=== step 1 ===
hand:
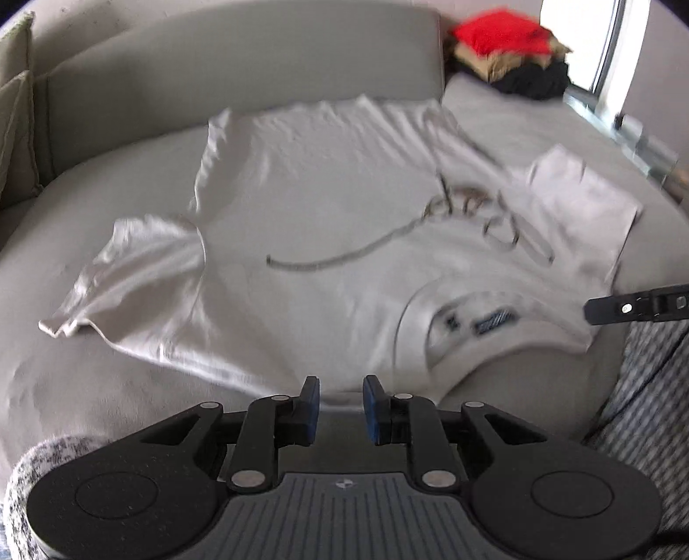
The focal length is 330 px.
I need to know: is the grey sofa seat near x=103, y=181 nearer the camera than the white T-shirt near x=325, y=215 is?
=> No.
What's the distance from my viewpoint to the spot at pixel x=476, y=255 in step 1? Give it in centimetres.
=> 24.7
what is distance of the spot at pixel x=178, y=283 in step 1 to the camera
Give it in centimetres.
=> 21.6
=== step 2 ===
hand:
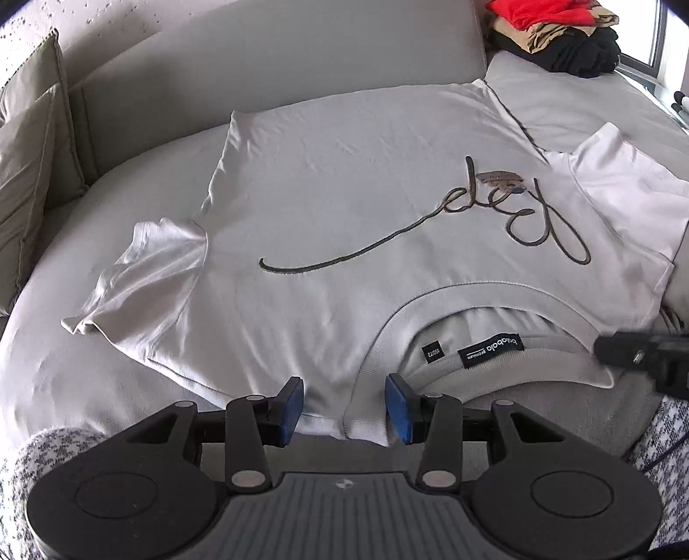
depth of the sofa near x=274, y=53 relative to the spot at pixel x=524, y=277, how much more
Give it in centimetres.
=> 27.4
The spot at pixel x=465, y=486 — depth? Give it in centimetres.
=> 5.4
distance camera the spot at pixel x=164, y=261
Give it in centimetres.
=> 26.4
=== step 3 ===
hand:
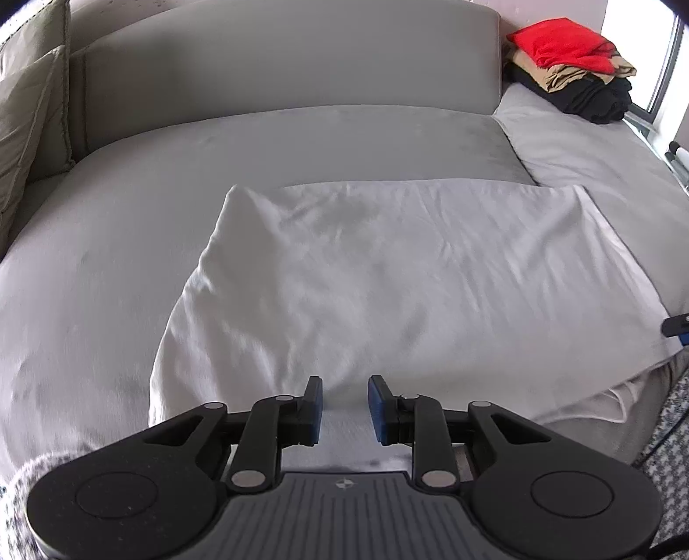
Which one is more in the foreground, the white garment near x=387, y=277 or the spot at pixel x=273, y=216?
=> white garment near x=387, y=277
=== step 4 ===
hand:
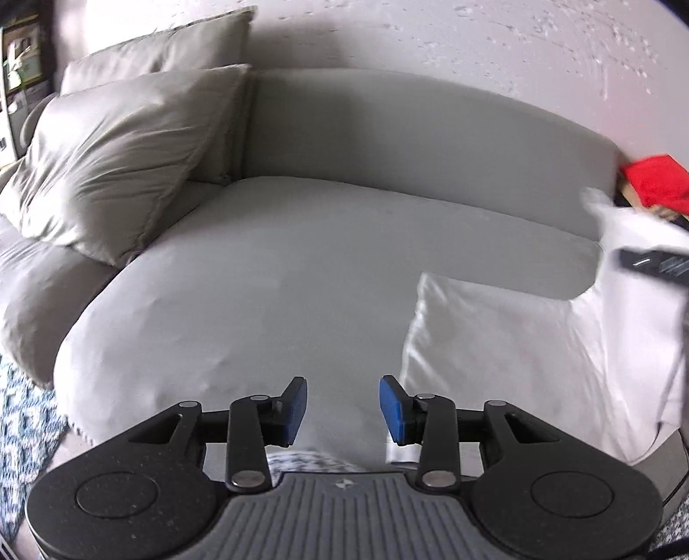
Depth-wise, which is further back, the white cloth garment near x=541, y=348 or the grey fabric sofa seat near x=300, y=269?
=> grey fabric sofa seat
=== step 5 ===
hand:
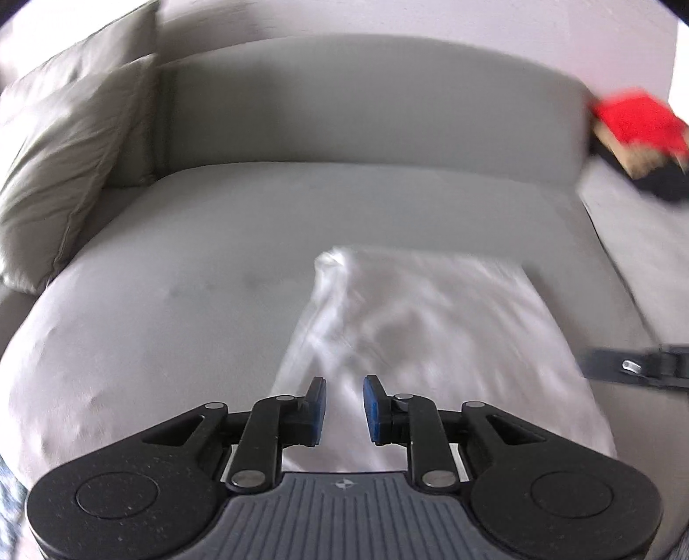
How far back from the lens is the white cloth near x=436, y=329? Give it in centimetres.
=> 25.0
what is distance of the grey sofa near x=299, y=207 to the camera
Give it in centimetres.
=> 41.7
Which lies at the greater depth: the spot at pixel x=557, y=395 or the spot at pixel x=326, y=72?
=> spot at pixel x=326, y=72
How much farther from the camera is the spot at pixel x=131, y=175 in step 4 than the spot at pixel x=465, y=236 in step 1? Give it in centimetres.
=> 21.3
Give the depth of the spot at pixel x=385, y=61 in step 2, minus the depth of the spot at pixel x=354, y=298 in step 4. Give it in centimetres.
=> 9.4
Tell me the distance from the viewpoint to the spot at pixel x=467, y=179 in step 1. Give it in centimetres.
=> 36.1
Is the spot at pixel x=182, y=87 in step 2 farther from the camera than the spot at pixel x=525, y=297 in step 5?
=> Yes.
